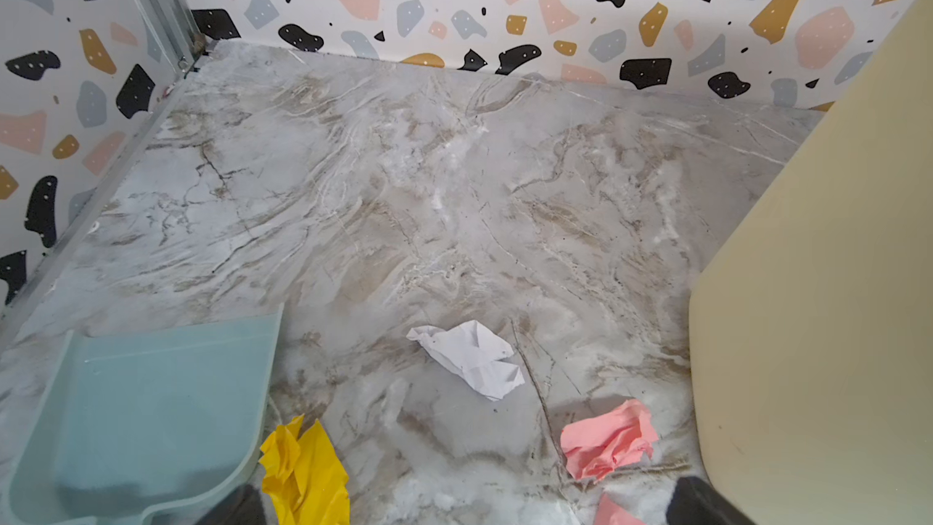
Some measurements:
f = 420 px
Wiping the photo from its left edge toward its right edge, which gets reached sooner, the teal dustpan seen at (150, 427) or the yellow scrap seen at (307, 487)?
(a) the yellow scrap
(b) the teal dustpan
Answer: b
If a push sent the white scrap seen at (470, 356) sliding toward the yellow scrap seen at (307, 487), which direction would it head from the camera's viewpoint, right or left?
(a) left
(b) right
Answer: a
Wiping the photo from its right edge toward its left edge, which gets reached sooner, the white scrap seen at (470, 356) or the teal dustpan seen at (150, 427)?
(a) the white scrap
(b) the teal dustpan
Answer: a
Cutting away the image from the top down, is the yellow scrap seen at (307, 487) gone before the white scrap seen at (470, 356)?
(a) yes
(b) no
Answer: b
